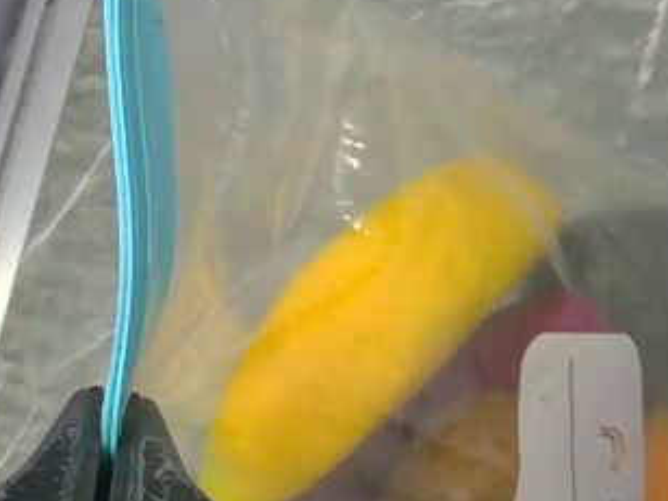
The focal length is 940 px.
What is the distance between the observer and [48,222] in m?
0.482

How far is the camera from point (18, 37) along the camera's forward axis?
52.5cm

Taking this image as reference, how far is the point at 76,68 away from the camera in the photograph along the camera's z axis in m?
0.500

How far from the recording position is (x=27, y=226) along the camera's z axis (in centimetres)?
48.5

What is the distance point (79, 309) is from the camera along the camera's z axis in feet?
1.545

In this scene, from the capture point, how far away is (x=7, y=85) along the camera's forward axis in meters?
0.518

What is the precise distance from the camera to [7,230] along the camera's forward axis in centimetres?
48.8

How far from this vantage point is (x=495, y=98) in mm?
458

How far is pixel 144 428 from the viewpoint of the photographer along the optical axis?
118 millimetres
